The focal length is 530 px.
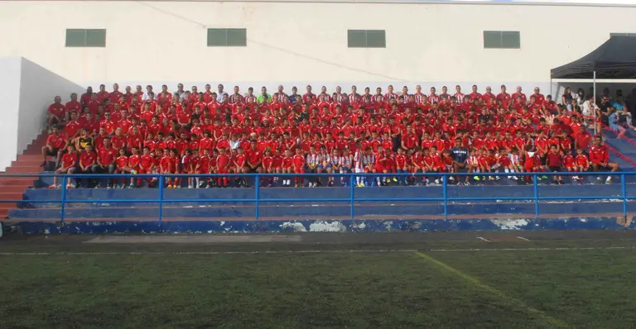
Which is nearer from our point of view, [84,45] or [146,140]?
[146,140]

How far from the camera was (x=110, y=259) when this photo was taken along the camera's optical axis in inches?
297

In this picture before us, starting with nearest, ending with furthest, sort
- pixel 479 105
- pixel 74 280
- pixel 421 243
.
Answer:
pixel 74 280 → pixel 421 243 → pixel 479 105

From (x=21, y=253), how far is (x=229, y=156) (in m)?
6.78

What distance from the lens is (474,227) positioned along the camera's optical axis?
1211cm

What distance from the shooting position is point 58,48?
69.7 ft

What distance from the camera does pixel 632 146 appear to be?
1719 cm

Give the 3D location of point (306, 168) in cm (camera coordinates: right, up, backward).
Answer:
(-31, -10, -1458)

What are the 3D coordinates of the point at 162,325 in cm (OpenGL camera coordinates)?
(-118, -122, -404)

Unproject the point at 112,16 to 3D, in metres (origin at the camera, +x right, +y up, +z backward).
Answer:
(-8.35, 6.00, -21.55)

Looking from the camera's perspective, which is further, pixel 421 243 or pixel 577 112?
pixel 577 112

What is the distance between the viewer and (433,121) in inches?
661

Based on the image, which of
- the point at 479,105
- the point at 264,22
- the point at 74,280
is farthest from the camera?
the point at 264,22

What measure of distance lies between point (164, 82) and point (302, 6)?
6474mm

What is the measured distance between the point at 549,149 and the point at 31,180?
14.3 metres

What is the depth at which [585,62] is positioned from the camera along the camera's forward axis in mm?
18547

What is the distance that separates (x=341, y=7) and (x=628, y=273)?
58.9 ft

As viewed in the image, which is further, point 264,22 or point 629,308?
point 264,22

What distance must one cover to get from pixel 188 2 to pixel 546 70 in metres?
15.1

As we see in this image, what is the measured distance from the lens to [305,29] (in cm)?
2191

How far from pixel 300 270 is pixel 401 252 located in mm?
2273

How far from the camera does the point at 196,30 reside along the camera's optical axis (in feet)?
70.8

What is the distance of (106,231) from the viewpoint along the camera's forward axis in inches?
464
